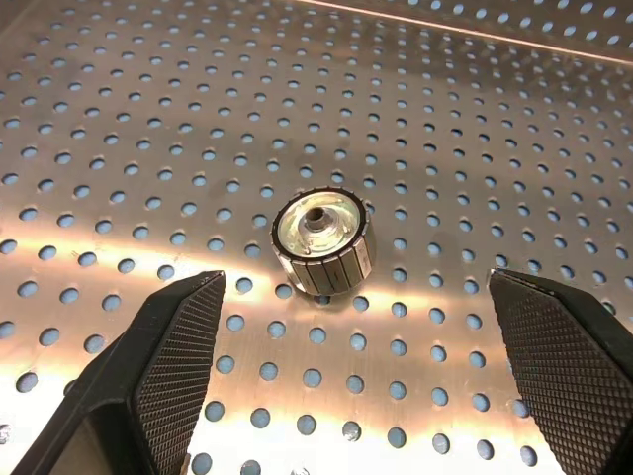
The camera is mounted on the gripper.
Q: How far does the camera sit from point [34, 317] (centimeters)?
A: 15
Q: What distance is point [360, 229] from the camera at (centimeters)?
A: 15
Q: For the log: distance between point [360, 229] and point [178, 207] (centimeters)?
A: 9
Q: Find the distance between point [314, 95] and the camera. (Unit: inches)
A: 9
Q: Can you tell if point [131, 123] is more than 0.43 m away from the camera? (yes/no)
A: no
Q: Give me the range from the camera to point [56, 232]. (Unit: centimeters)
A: 17
